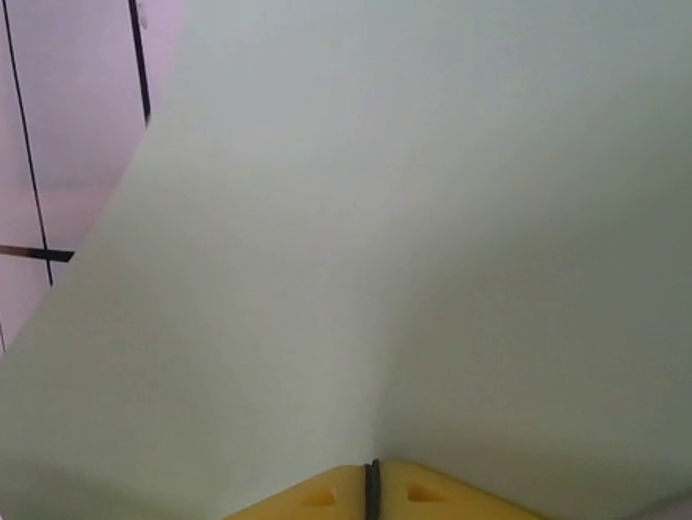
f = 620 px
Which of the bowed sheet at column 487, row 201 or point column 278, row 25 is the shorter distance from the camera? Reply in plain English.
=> Closer: the bowed sheet at column 487, row 201
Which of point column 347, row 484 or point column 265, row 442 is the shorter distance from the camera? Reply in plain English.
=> Closer: point column 347, row 484
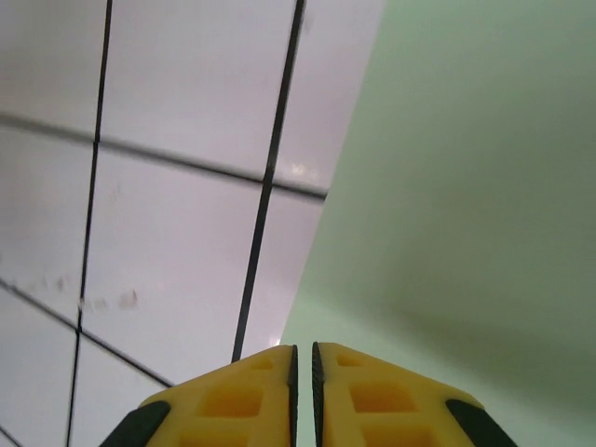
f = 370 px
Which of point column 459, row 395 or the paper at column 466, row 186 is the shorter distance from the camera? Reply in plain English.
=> Closer: point column 459, row 395
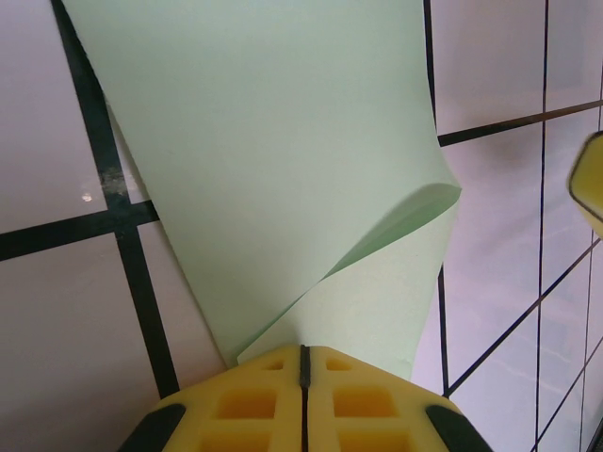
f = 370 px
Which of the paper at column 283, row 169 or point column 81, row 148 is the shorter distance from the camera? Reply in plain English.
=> Closer: point column 81, row 148
